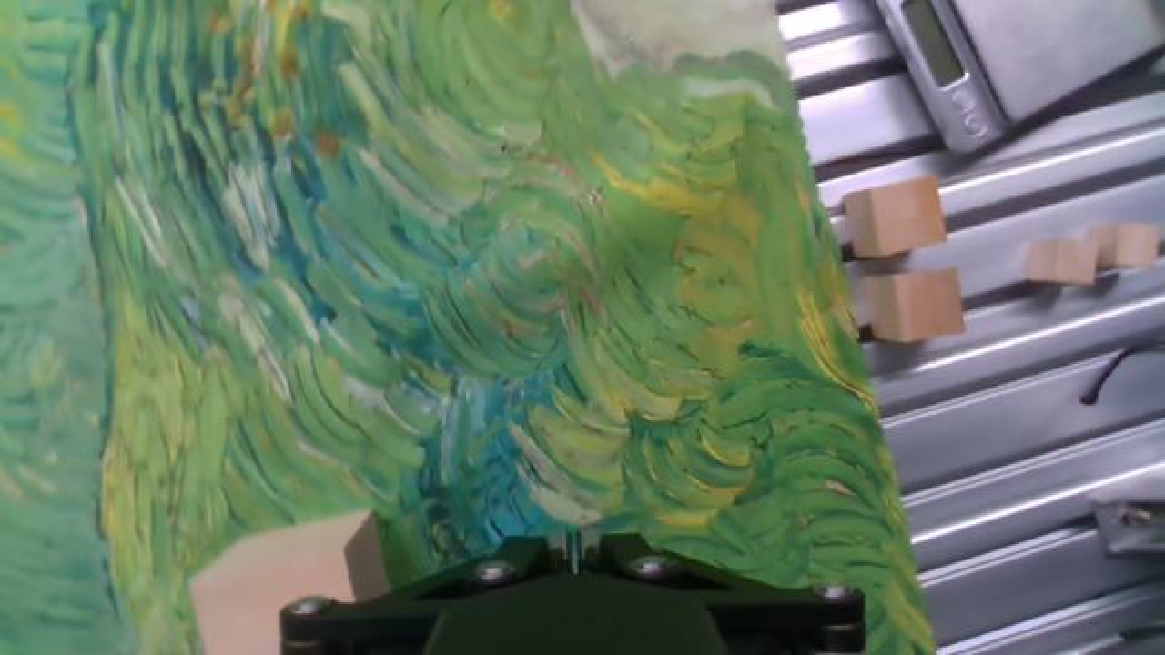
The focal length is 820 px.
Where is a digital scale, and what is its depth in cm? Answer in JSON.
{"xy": [1005, 55], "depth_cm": 37.2}
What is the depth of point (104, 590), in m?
0.370
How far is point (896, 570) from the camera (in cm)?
39.9
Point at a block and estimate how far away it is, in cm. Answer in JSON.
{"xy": [317, 557], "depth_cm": 32.1}
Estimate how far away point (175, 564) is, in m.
0.373
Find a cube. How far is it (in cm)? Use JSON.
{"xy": [916, 299], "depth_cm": 36.6}
